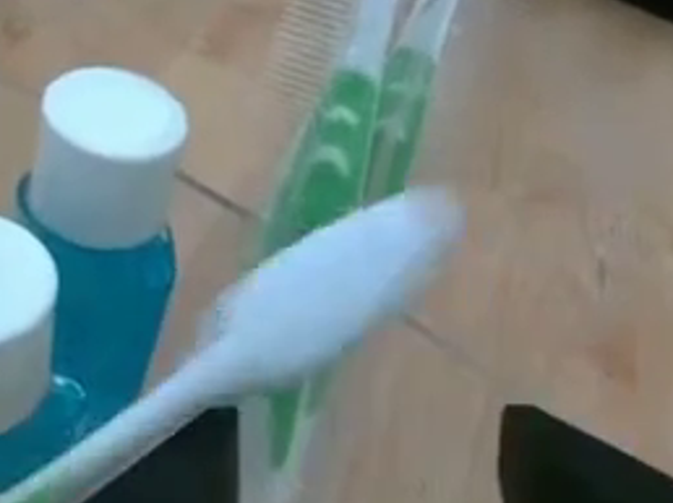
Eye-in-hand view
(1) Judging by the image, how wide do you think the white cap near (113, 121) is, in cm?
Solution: Approximately 2.1 centimetres
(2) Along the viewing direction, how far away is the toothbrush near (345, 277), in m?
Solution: Approximately 0.117 metres
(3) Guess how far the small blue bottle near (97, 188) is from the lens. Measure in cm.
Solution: Approximately 12.6 centimetres
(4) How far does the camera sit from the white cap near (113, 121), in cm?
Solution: Approximately 12.7 centimetres
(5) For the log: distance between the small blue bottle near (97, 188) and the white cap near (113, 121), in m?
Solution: Approximately 0.011 metres
